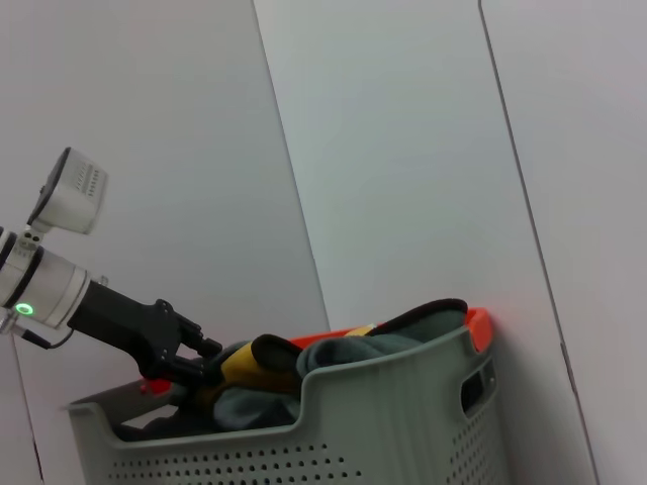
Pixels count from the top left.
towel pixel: (344, 353)
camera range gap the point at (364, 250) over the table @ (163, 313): not in frame
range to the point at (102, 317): 19.2 inches
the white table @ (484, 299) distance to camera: not in this picture
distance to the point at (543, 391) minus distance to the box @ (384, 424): 6.1 inches
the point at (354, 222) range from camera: 29.8 inches
